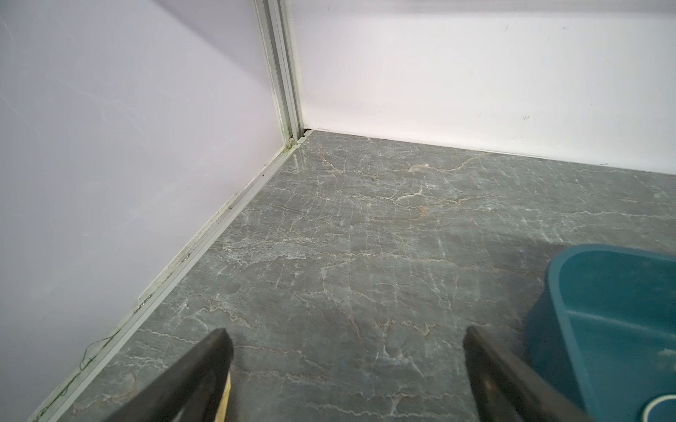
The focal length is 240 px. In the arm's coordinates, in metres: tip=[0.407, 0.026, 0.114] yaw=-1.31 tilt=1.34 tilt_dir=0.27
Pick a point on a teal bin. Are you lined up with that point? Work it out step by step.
Teal bin: pixel (602, 317)
Going straight down, the gripper lands at: (346, 413)
Gap right in the picture: about 0.199 m
Gap up in the picture: about 0.048 m
Picture right, in the arm's axes = (cos(yaw), sin(yaw)) = (cos(-1.31), sin(-1.31)) = (0.258, -0.966)
Picture up, in the arm's axes = (-sin(yaw), cos(yaw)) = (0.966, 0.258)
Move = gap right * picture right + gap up * picture up = 0.199 * (0.258, -0.966) + 0.048 * (0.966, 0.258) = (0.098, -0.180) m
New position = tip + move = (0.407, 0.026) + (0.098, -0.180) = (0.505, -0.154) m
Distance to move = sqrt(0.098^2 + (-0.180)^2) = 0.205 m
Lined up (within 0.02 m)? 0.205 >= 0.02, so no
